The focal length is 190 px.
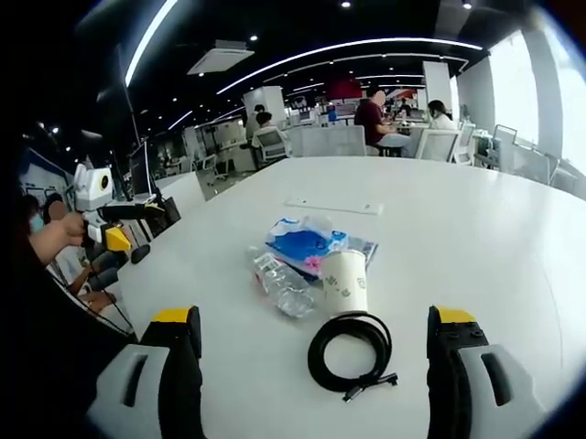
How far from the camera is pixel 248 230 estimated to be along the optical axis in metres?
0.53

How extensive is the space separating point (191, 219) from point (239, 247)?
0.37m

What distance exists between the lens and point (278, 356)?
0.715 ft

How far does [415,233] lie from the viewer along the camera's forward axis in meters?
0.39

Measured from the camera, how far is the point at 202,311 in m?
0.30

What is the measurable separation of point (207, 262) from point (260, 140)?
9.559 ft

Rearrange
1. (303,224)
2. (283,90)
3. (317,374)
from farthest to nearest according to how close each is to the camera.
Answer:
(283,90), (303,224), (317,374)

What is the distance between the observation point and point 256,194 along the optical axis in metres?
0.77

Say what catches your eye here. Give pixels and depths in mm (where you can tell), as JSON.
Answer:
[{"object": "clear crumpled water bottle", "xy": [281, 285]}, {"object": "blue plastic tissue pack", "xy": [307, 244], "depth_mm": 350}, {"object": "coiled black cable", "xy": [351, 352]}, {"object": "white paper cup", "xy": [345, 282], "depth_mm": 238}]

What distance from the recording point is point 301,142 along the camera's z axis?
1349 mm

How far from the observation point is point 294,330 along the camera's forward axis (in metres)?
0.25

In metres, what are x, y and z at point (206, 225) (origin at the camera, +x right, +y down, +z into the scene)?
(-0.351, 0.010, 0.610)

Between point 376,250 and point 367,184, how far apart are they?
35.7 cm

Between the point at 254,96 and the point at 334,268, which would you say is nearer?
the point at 334,268

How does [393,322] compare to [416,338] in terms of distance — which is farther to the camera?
[393,322]

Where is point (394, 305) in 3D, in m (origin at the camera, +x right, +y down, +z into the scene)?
(0.132, 0.126, 0.256)

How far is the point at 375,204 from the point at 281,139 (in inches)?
107.64

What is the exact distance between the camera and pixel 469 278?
24.6cm
